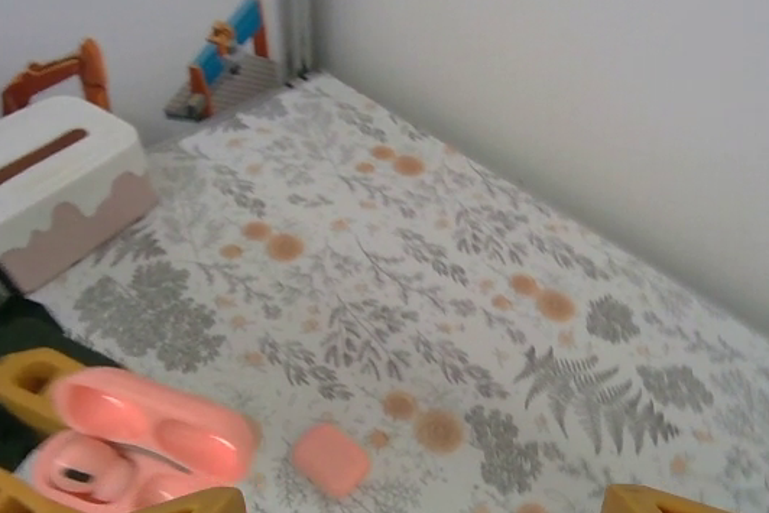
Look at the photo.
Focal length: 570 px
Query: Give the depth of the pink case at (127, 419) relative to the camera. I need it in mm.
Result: 166 millimeters.
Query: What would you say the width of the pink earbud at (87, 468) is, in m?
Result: 0.015 meters.
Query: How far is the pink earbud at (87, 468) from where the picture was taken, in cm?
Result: 16.3 centimeters.
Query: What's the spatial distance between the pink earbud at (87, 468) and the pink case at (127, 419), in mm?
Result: 17 millimeters.
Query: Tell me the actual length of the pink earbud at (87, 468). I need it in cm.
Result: 2.2 centimeters.
